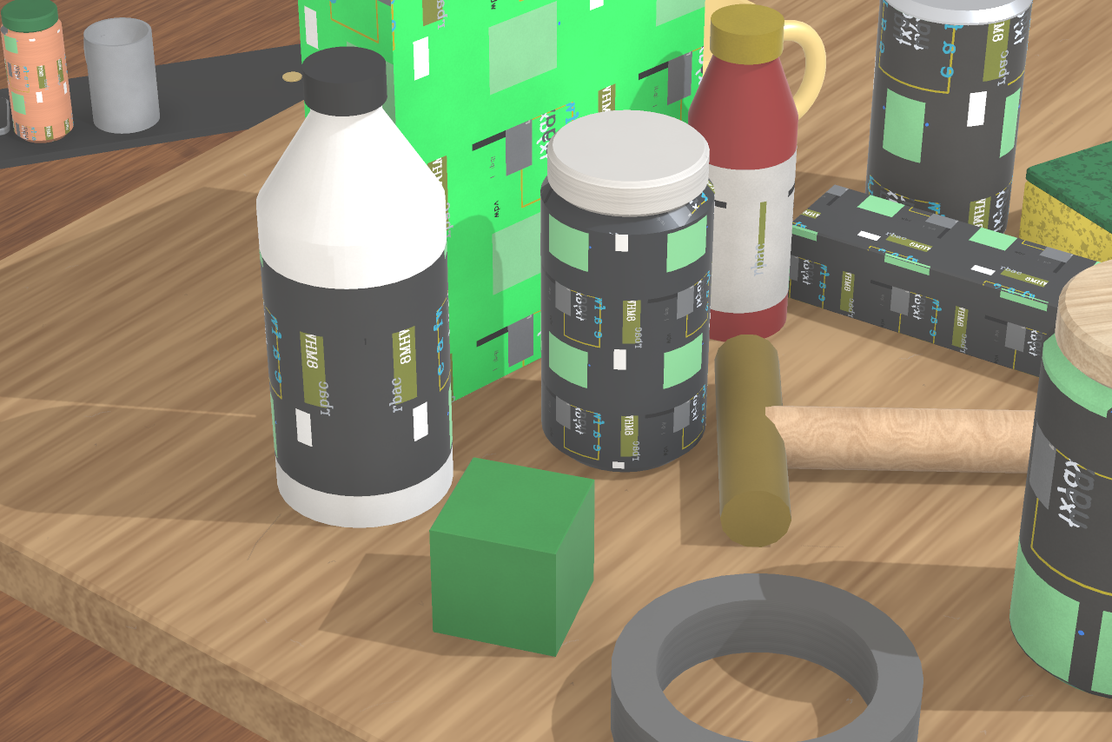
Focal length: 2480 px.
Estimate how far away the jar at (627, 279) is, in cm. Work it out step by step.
Real size ≈ 14.1 cm
Edge pixels: (627, 110), (627, 471)
Apparent size = 471 - 110 = 361 px
Distance from the camera = focal length · real size / apparent size = 2480 · 14.1 / 361 = 96.9 cm
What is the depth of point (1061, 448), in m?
0.83
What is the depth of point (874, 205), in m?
1.09
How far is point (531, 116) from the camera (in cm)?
99.1
